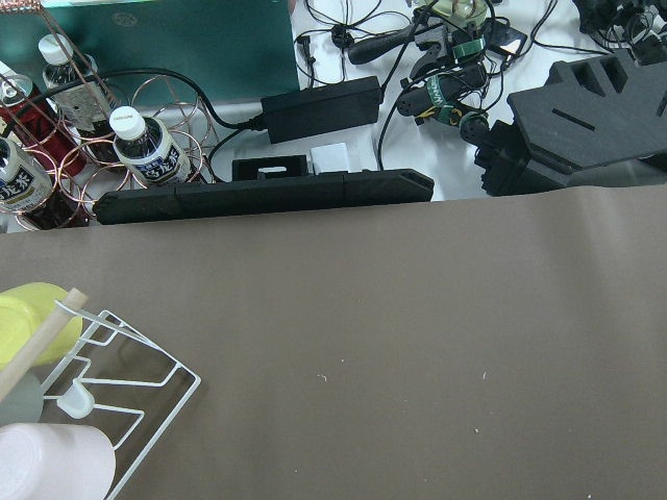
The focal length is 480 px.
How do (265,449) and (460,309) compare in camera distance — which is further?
(460,309)

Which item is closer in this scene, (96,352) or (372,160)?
(96,352)

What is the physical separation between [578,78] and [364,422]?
1.632 feet

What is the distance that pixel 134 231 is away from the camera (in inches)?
22.11

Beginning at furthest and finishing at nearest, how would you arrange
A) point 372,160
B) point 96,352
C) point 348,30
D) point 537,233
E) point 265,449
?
point 348,30
point 372,160
point 537,233
point 96,352
point 265,449

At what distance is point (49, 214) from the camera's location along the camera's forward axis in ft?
1.934

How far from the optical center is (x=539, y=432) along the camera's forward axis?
480 millimetres

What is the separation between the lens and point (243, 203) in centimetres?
55.3

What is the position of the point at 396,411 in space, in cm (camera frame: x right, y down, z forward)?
(6.3, 16.1, 48.9)

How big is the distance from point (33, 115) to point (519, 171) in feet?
1.940

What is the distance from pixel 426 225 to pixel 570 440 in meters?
0.263

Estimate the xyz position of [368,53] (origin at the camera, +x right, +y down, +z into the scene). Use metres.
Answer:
(0.052, -0.304, 0.740)

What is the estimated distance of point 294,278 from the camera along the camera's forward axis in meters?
0.540

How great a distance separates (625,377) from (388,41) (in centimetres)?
54.6

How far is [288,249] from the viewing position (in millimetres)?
552

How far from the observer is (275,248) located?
55.2cm

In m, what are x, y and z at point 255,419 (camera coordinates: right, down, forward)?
(-0.079, 0.168, 0.488)

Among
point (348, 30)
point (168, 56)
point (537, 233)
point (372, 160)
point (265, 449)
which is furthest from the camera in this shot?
point (348, 30)

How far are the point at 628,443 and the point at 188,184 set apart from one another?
522mm

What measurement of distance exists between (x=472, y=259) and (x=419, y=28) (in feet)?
1.184

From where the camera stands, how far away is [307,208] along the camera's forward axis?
57.4cm

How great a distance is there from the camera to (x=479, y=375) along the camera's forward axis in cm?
50.0

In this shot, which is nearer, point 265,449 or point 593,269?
point 265,449
